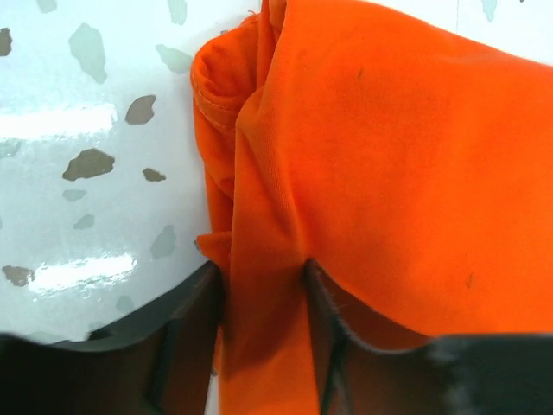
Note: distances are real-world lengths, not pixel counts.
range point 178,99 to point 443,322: 6.0 inches.
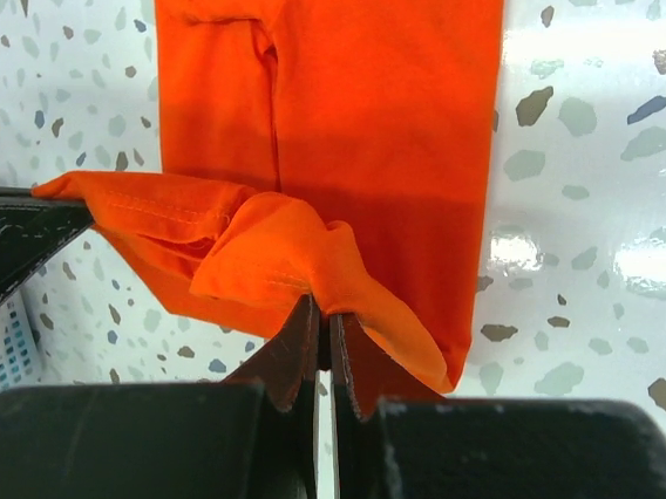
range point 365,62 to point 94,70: 8.7 inches.
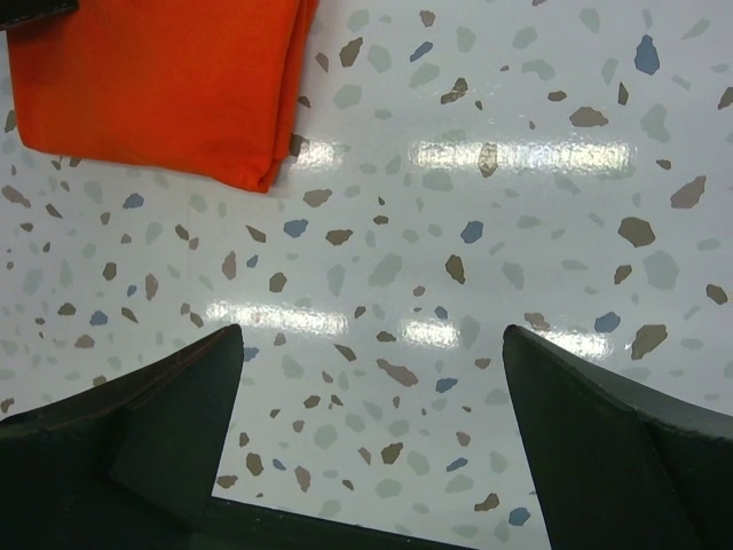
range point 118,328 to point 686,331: 16.0 inches.
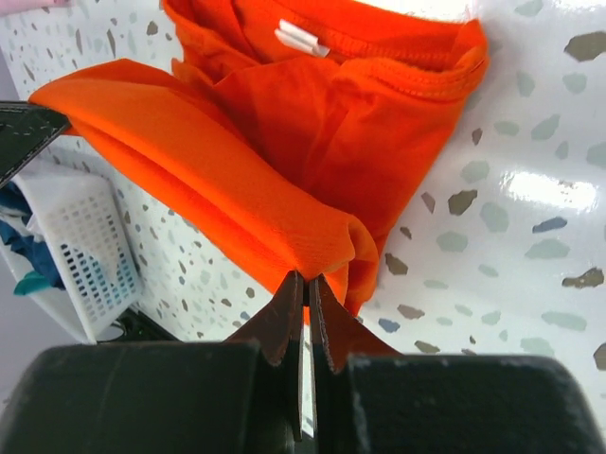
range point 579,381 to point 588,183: 4.7 inches.
